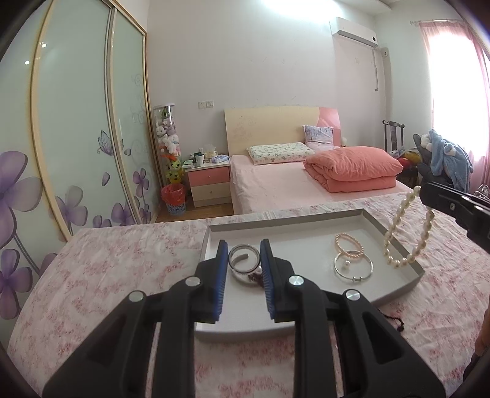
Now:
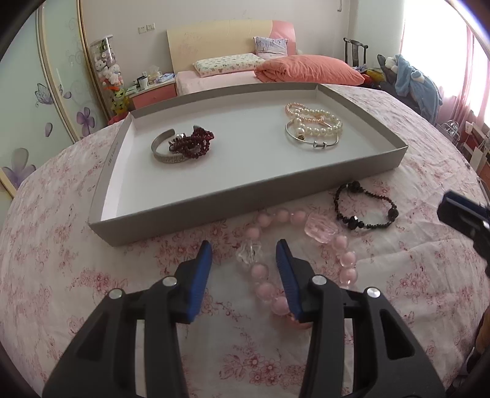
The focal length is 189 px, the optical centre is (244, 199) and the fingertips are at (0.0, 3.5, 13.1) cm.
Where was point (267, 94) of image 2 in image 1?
[320, 223]
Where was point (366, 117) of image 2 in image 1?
[398, 246]
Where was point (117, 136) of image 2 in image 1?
[202, 251]
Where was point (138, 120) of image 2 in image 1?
[214, 234]
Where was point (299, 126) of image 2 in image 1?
[344, 260]
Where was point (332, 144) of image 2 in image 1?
[367, 277]
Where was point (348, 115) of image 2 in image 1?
[384, 242]
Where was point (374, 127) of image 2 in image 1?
[403, 255]
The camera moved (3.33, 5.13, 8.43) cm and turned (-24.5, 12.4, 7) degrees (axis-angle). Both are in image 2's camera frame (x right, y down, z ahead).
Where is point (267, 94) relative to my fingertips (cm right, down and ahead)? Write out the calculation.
Match in image 1: (320, 223)
Lens distortion: too large to triangulate
Depth by eye ≈ 27.2 cm
Right of the camera ≈ 3.8 cm
Down from the camera ≈ -17.2 cm
From the fingertips = (right, down, depth) − fingertips = (3.8, -17.2, 27.2) − (0.0, 3.5, 13.1) = (3.8, -20.7, 14.1) cm
Would closing now pinch that exact spot? no
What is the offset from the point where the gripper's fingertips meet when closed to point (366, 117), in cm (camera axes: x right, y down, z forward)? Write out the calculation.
Match in image 1: (398, 246)
Lens distortion: too large to triangulate
Depth by eye ≈ 20.6 cm
Right of the camera ≈ 17.3 cm
Down from the camera ≈ -11.7 cm
From the fingertips = (right, down, depth) − fingertips = (17.3, -11.7, 20.6) − (0.0, 3.5, 13.1) = (17.3, -15.2, 7.5) cm
Would closing now pinch that exact spot? no
